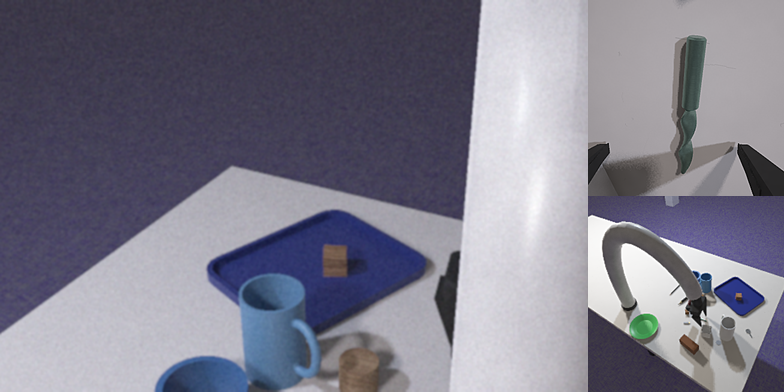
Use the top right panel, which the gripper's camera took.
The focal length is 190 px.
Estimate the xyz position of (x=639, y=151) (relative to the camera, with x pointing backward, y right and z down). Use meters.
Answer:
(-0.105, -0.025, 0.029)

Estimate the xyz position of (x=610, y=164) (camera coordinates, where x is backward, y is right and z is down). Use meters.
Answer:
(-0.110, -0.042, 0.037)

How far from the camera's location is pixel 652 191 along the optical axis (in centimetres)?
11.9

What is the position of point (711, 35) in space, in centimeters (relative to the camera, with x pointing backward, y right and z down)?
(-7.7, 1.0, -2.5)

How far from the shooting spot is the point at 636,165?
110 mm

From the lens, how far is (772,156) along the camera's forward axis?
0.105 meters

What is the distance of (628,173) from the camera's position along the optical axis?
0.112m

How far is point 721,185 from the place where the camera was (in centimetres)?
11.6

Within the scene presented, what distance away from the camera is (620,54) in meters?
0.081

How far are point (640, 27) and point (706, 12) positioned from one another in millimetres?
26

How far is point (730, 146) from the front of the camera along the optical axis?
0.102 meters

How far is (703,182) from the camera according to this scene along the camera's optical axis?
11.5 centimetres

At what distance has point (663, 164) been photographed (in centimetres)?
10.9
